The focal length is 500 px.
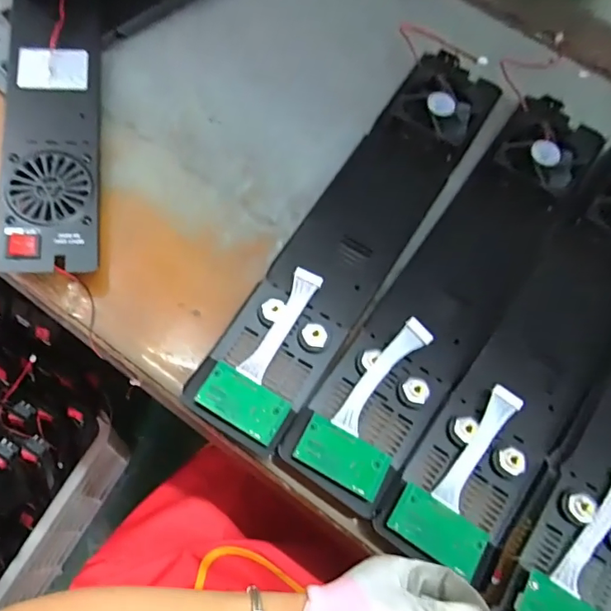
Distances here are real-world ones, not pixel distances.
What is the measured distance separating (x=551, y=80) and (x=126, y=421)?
971 mm

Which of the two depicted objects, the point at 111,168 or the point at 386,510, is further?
the point at 111,168

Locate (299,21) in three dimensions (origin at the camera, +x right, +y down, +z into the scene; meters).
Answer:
(-0.019, -0.321, 0.647)

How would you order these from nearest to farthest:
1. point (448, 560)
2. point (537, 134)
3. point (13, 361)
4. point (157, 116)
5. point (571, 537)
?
point (448, 560)
point (571, 537)
point (157, 116)
point (537, 134)
point (13, 361)

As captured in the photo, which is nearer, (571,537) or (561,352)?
(571,537)

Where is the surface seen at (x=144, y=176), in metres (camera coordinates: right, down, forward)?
(-0.174, -0.133, 0.529)

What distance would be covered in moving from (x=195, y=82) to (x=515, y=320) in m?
0.423

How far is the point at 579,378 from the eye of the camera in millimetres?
508

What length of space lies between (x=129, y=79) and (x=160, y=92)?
0.038m

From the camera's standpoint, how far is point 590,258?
563mm

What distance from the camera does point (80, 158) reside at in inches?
19.41

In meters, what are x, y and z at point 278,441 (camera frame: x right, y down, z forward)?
(-0.025, 0.119, 0.417)

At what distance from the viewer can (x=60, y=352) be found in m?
0.753

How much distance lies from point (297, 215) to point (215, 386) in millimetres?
211

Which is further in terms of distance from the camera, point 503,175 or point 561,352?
point 503,175

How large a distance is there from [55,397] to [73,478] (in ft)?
0.520

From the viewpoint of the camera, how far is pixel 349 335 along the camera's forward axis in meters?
0.483

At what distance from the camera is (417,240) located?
53.9cm

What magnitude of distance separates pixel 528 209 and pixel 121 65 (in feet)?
1.518

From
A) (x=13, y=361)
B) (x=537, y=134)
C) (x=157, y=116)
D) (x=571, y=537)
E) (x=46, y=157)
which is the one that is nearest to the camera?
(x=571, y=537)

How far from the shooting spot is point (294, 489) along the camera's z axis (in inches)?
16.58

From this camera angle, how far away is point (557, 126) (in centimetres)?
62.2

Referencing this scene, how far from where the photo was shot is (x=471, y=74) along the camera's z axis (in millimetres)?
663
